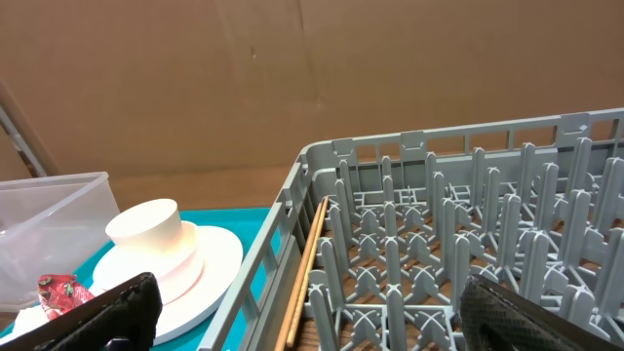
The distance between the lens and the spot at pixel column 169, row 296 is 0.34 m.
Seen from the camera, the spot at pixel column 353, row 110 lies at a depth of 0.60 m.
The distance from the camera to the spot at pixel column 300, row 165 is 0.41 m.
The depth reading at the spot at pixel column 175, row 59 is 0.63 m.
